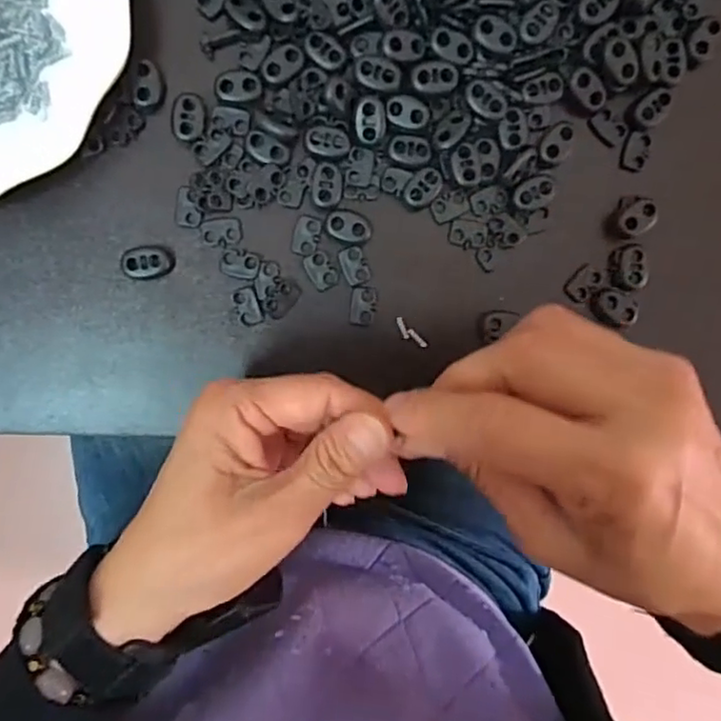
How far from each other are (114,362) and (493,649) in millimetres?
266

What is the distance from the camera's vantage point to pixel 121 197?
293mm

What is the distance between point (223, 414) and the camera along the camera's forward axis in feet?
0.750

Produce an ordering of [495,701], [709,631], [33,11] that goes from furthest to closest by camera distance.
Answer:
[495,701] > [33,11] > [709,631]

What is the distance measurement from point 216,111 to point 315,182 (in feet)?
0.180

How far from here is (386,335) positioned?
0.308 m

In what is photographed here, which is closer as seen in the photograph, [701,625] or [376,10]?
[701,625]

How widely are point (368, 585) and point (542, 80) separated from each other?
27.6cm

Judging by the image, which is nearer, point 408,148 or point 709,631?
point 709,631

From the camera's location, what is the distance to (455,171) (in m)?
0.297

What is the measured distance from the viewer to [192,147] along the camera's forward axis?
0.292m

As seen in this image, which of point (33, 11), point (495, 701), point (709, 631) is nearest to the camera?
point (709, 631)

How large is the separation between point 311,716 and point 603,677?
0.502 meters

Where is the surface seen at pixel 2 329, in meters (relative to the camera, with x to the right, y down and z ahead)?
(-0.168, -0.015, 0.294)

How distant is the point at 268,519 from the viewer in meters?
0.219

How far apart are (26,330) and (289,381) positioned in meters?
0.142

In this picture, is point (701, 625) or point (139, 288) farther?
point (139, 288)

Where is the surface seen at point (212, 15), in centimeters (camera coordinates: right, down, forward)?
(-6.7, -15.7, 29.1)

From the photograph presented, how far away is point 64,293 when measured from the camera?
29.2 cm

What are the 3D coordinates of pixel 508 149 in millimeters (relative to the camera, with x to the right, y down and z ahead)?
(70, -100, 301)

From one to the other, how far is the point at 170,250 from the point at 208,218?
23 millimetres

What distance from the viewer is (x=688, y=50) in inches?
11.84

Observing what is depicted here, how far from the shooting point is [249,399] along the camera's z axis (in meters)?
0.234
